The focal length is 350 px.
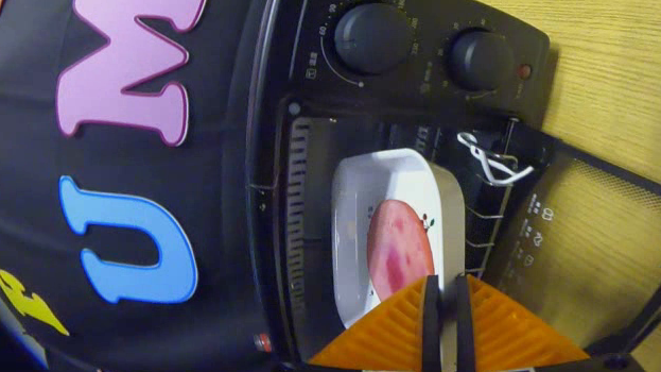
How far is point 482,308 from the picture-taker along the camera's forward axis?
11.1 centimetres

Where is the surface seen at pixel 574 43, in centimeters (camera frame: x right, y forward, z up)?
(15.7, 16.9, 10.8)

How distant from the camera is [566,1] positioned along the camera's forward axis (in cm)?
16.7

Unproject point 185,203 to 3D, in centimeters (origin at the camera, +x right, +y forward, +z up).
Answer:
(-28.6, 63.3, -4.7)

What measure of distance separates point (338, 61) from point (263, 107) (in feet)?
0.130

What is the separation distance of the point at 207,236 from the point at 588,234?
642 mm

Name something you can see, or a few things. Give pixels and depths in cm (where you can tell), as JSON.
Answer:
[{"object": "white dish", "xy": [387, 224]}, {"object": "toaster oven", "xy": [399, 60], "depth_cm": 14.1}, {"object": "oven door", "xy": [599, 241], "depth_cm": 17.1}]

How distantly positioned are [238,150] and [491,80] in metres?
0.521

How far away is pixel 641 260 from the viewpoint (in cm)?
14.0

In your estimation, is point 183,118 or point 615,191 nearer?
point 615,191

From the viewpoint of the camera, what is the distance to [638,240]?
14.2 cm

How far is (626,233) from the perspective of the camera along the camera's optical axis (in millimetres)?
150

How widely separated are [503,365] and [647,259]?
0.148 meters

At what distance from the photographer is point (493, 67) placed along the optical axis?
151 mm

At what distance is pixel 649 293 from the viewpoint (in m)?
0.133

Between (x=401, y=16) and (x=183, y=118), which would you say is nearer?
(x=401, y=16)

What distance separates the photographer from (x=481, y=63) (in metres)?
0.148

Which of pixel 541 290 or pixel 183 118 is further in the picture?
pixel 183 118
